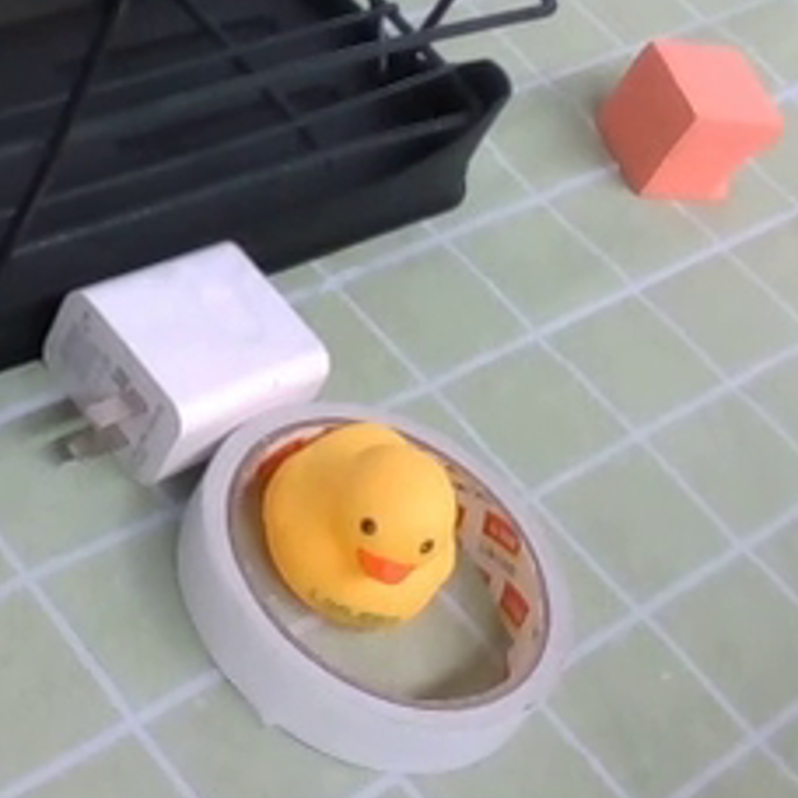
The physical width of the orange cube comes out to 57 mm.
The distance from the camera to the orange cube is 663 mm.
